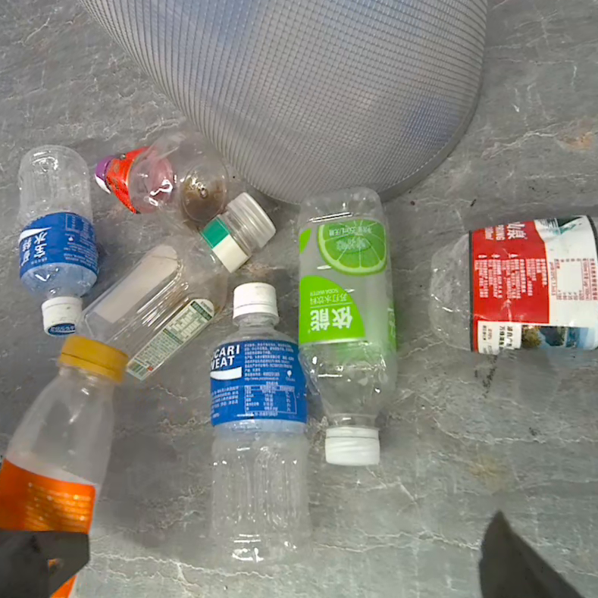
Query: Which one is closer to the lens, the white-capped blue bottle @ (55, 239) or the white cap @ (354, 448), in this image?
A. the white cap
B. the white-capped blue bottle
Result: A
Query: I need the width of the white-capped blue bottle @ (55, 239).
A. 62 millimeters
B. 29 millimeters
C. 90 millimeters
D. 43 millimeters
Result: A
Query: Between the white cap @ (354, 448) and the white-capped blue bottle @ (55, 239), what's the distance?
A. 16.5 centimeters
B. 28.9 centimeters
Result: B
